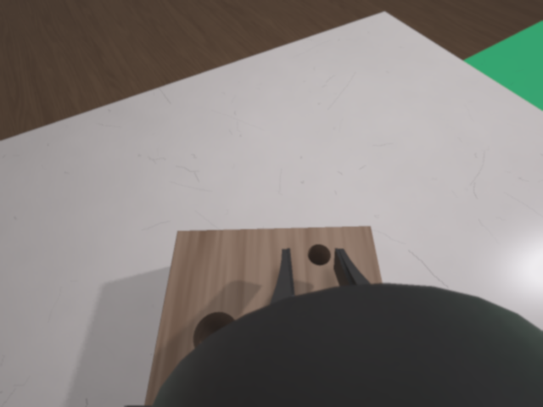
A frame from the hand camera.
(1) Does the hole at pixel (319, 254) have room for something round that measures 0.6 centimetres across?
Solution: Yep
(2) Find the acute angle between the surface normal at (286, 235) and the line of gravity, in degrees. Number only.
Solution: 0
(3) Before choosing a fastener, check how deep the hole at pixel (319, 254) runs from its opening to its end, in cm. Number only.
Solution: 2.0
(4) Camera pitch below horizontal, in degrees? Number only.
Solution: 57
